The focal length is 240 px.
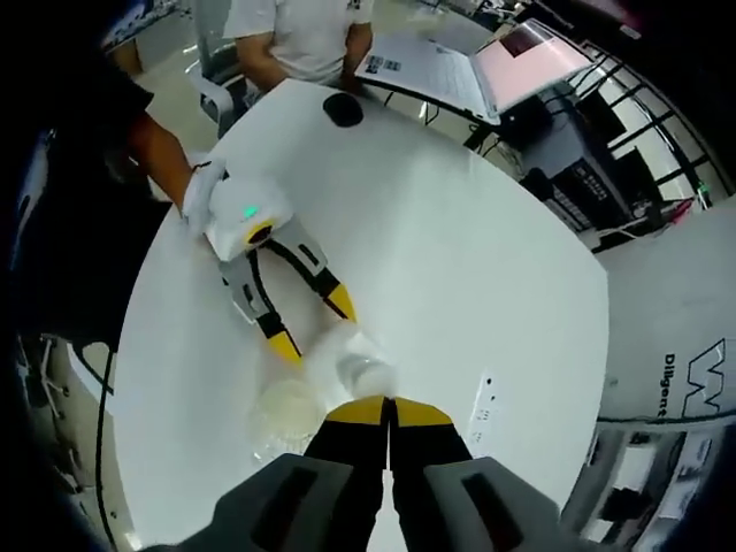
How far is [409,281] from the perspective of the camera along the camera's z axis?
33.2 cm

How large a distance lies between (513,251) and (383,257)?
26.9cm

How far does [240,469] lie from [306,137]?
50.5 centimetres

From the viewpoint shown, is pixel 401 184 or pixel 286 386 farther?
pixel 401 184

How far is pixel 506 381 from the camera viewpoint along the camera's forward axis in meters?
0.358

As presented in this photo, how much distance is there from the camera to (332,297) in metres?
0.229

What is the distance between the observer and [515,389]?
14.23 inches

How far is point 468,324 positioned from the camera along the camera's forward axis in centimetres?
34.9

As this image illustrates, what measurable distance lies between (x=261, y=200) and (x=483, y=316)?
0.346 meters

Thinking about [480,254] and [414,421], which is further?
[480,254]

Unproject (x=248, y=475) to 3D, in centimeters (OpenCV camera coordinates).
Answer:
(-17.3, 25.1, 21.4)

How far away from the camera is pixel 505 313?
380mm

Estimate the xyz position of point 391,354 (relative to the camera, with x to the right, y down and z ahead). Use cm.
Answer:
(1.6, 8.8, 30.4)

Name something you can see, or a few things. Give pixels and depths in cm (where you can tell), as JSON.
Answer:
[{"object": "white shirt", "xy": [301, 35]}, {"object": "cup", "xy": [285, 405], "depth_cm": 25.1}, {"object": "white power strip", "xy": [488, 405], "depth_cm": 33.5}]

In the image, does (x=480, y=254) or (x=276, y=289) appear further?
(x=480, y=254)

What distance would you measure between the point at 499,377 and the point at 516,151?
7.605 feet

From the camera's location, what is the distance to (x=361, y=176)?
0.344m

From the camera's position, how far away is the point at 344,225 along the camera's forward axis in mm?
319
